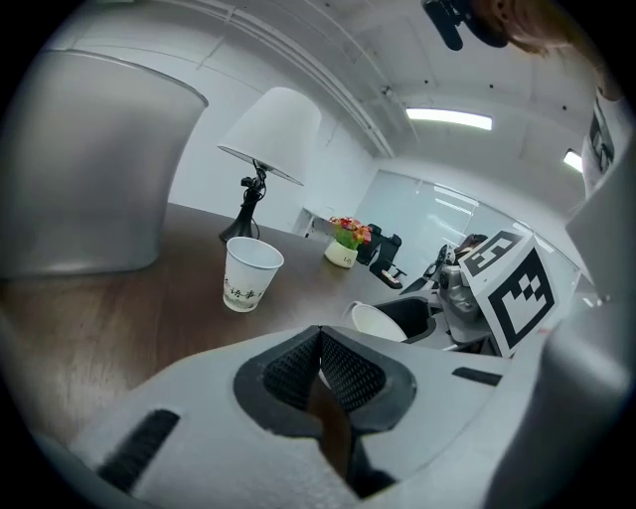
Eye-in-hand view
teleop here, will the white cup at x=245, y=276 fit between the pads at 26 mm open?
no
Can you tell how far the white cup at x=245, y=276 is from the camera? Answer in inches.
6.4 in
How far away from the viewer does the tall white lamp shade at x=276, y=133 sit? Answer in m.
0.220 m
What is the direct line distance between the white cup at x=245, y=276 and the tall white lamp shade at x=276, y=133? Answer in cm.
25.0 cm
